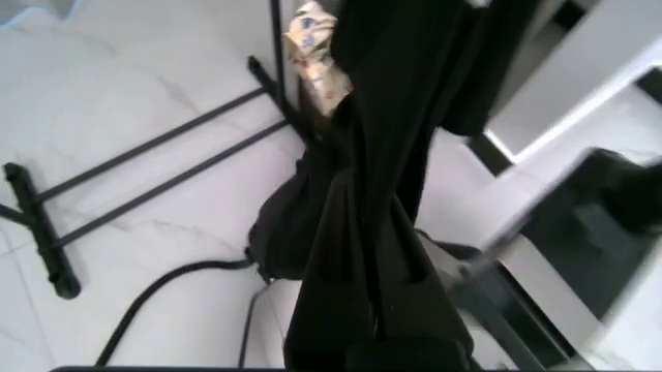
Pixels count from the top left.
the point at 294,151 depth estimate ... 100.3 centimeters
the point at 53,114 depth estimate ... 97.4 centimeters
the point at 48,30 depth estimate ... 109.0 centimeters
